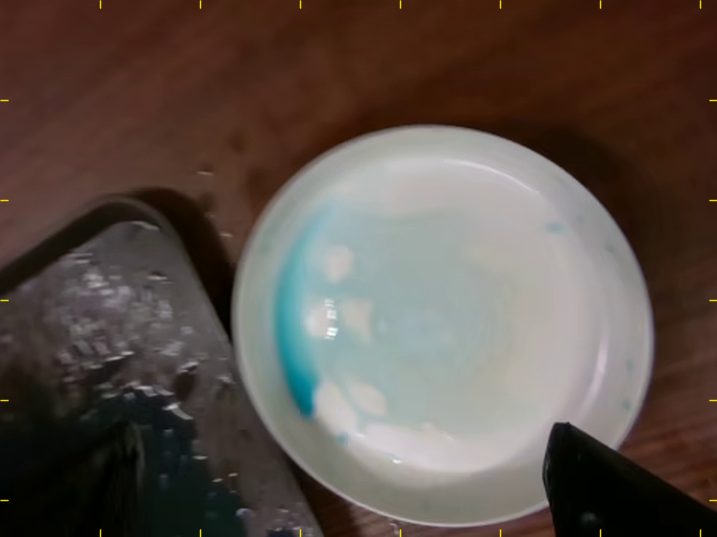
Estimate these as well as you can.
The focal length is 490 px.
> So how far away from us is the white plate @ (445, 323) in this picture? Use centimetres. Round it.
approx. 24 centimetres
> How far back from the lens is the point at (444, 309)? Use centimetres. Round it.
approx. 24 centimetres
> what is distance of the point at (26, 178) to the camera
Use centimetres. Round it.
approx. 30 centimetres
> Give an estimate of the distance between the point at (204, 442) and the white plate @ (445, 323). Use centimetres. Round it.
approx. 16 centimetres
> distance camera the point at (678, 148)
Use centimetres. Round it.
approx. 21 centimetres
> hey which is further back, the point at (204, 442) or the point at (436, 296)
the point at (204, 442)
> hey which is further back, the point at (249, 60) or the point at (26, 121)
the point at (26, 121)
